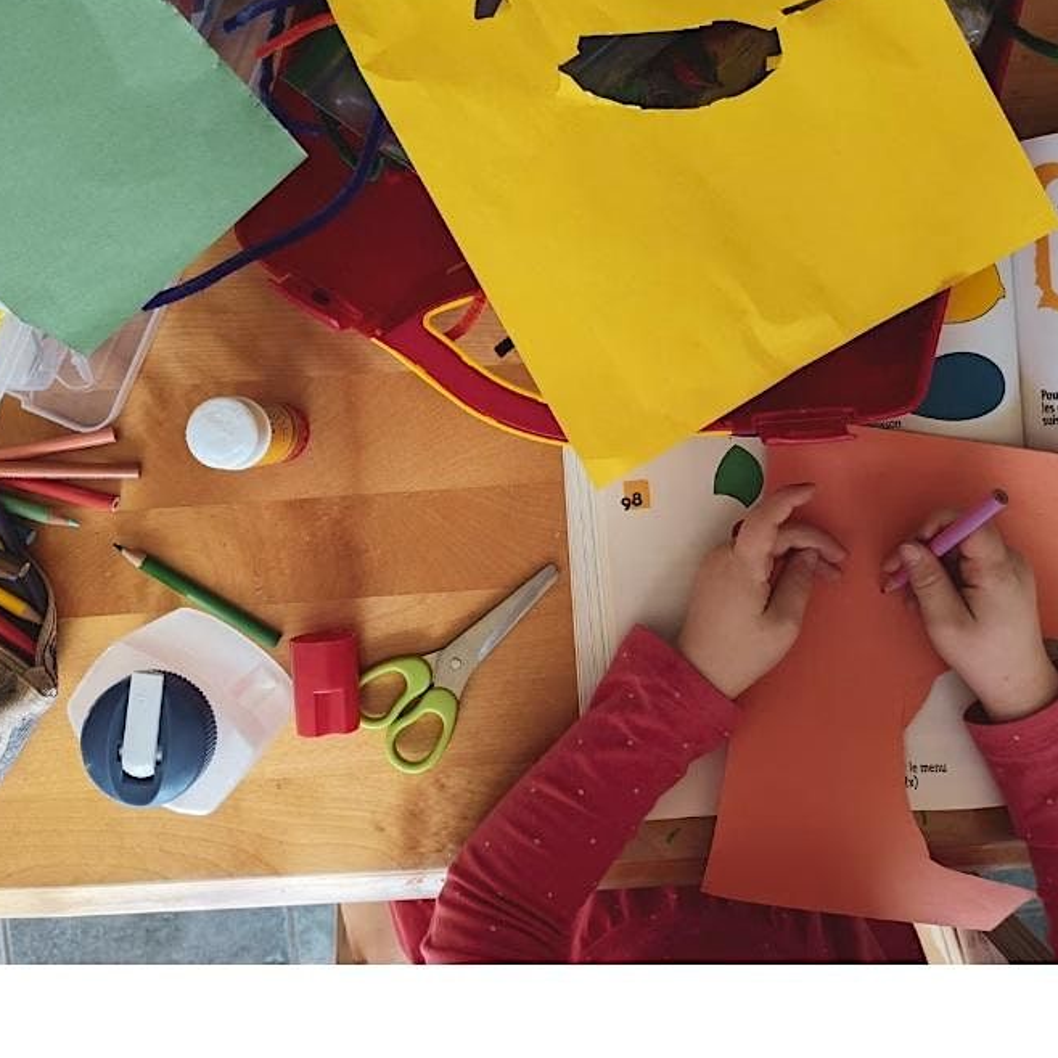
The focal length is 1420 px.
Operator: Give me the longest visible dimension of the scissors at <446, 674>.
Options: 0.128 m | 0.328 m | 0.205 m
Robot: 0.128 m
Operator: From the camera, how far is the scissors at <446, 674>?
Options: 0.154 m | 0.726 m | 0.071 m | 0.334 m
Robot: 0.726 m
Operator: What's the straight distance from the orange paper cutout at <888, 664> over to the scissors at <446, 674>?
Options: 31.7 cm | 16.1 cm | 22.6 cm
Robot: 22.6 cm
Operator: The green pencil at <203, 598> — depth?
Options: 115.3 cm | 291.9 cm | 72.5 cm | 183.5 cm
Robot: 72.5 cm
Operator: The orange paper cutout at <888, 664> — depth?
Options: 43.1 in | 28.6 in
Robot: 28.6 in
